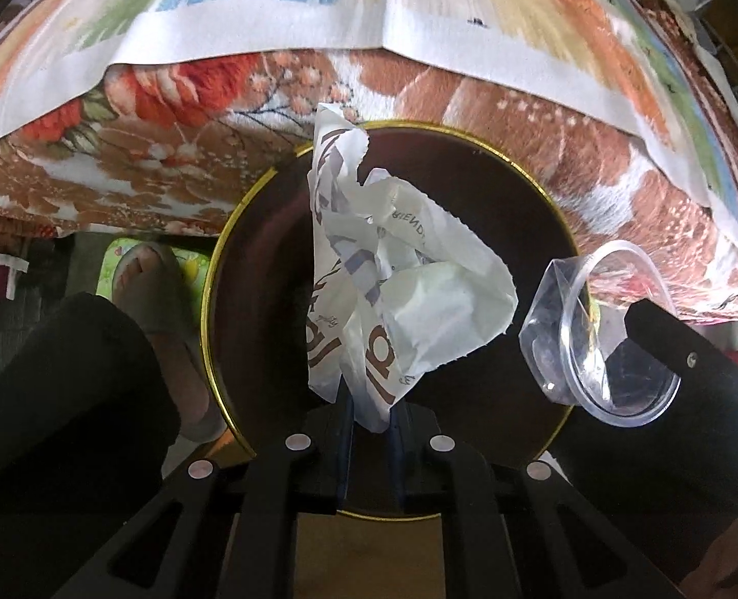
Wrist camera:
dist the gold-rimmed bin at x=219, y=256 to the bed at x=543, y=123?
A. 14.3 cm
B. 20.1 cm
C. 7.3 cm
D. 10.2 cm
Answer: B
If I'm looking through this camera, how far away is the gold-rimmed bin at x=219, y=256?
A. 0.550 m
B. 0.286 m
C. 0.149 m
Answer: C
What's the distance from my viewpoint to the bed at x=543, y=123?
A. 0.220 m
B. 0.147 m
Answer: B
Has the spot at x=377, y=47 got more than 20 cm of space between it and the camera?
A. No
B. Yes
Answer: A
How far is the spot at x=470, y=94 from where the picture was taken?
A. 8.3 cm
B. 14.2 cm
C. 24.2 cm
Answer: B
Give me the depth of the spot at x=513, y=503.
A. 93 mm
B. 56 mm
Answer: B
